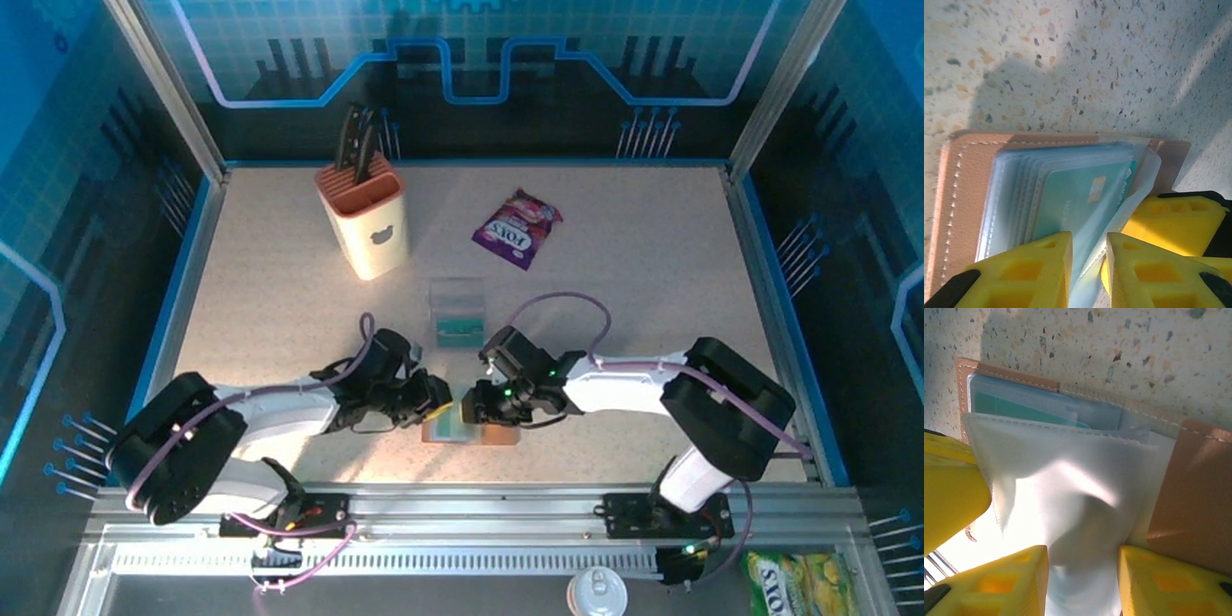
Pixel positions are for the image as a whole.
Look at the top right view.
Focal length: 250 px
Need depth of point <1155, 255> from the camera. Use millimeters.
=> It's roughly 70 millimeters from the lens.
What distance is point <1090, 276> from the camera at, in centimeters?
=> The depth is 12.8 centimeters.
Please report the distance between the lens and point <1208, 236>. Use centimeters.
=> Approximately 13.7 centimeters.
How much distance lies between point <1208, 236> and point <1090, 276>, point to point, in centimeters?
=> Approximately 6.9 centimeters.
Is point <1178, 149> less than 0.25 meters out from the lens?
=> yes
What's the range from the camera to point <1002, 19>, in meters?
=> 0.064 meters from the camera.
